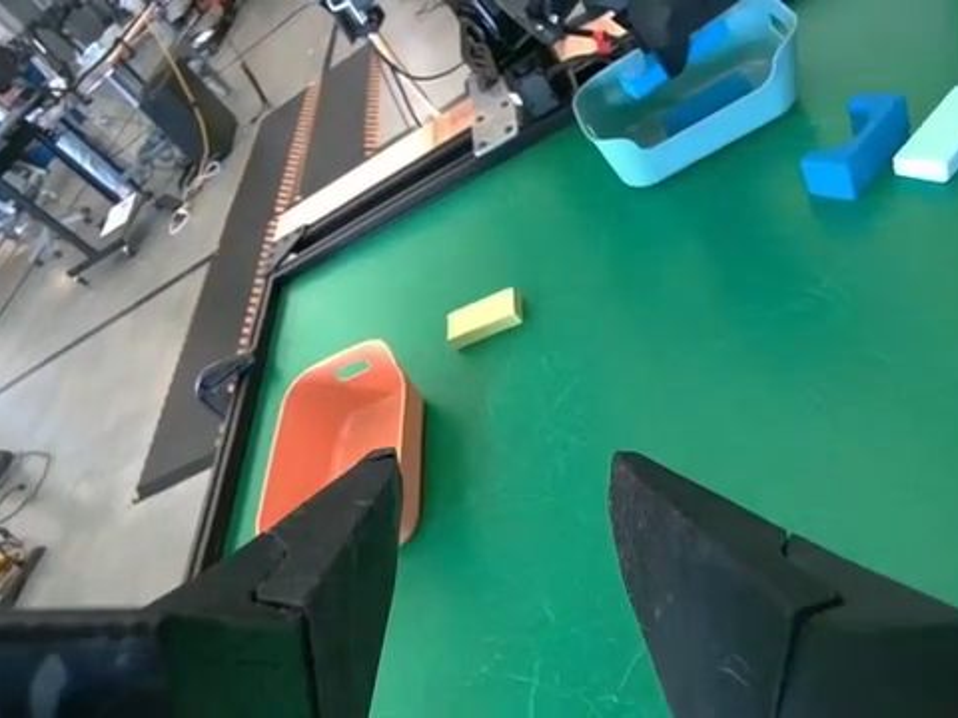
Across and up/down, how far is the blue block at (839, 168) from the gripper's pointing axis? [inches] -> Right: 8.7 inches / up: 1.4 inches
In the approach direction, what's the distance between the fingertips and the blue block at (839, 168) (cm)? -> 30.3 centimeters
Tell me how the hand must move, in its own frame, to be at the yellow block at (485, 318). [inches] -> Right: 0.7 inches / down: 3.3 inches / forward: 15.4 inches
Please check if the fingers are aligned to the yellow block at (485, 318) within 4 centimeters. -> No
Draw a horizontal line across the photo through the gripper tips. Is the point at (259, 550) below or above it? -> Below
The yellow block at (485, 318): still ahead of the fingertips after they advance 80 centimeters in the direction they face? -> No
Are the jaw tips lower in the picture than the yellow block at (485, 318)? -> Yes
